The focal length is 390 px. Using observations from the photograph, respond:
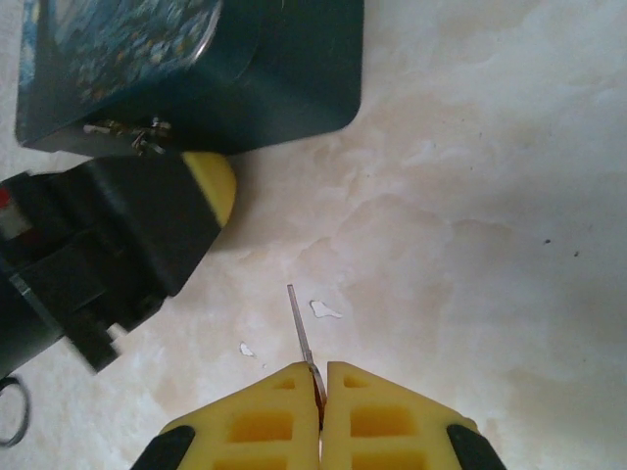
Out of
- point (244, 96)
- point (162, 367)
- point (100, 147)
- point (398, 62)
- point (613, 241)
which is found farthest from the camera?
point (162, 367)

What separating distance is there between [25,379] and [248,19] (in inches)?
17.44

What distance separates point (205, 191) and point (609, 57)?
14.3 cm

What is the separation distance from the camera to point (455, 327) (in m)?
0.129

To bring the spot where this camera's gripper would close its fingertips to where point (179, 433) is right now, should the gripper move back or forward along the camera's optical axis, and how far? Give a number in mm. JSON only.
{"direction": "back", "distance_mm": 31}

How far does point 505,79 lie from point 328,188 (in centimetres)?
7.6

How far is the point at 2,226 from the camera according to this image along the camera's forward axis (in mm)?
113

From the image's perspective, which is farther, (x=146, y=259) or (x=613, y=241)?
(x=146, y=259)

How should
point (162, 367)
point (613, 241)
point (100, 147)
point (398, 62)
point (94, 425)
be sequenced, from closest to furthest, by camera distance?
1. point (613, 241)
2. point (398, 62)
3. point (100, 147)
4. point (162, 367)
5. point (94, 425)

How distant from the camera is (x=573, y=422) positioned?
10.7cm

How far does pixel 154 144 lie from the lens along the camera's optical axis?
165 millimetres

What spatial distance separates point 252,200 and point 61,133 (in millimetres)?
87

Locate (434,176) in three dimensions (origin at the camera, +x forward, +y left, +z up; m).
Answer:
(0.137, -0.043, 0.022)

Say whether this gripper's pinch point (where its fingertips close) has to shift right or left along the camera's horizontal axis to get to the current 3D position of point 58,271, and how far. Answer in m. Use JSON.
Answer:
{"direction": "left", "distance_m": 0.079}

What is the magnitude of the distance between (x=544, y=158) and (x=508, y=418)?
0.263 ft

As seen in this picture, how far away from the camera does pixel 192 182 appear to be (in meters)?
0.157

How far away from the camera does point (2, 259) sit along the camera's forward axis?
0.116m

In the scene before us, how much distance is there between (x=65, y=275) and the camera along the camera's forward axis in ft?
0.390

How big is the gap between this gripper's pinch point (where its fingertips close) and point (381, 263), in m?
0.066

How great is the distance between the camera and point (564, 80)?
0.114m

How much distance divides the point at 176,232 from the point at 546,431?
0.463 ft

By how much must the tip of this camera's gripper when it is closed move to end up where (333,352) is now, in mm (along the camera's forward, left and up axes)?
(65, -8, -11)

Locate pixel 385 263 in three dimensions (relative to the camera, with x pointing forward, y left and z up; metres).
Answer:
(0.147, -0.027, -0.009)

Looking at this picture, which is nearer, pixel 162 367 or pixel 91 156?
pixel 91 156

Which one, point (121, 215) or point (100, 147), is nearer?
point (121, 215)

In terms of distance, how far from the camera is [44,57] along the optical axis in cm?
17.5

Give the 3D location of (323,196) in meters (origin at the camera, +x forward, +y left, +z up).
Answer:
(0.168, -0.004, 0.019)
